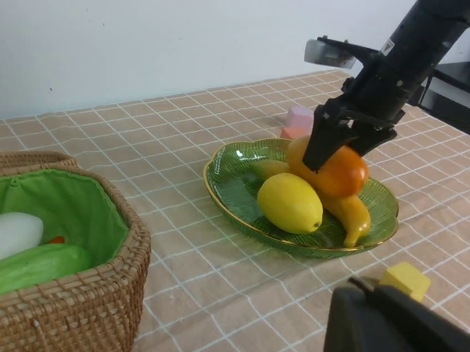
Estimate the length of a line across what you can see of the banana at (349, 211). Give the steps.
Actual size: about 3.7 cm
Endpoints: (337, 219), (364, 204)
Size in the image = sqrt((364 - 337)^2 + (219 - 204)^2) = 31 px
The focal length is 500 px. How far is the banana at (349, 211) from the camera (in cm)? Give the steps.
Distance = focal length * actual size / size in the image = 500 * 3.7 / 31 = 59.7 cm
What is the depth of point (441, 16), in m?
0.464
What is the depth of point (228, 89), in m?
1.064
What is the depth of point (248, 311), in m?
0.530
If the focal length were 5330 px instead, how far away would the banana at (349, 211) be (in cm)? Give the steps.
Distance = focal length * actual size / size in the image = 5330 * 3.7 / 31 = 636.2 cm
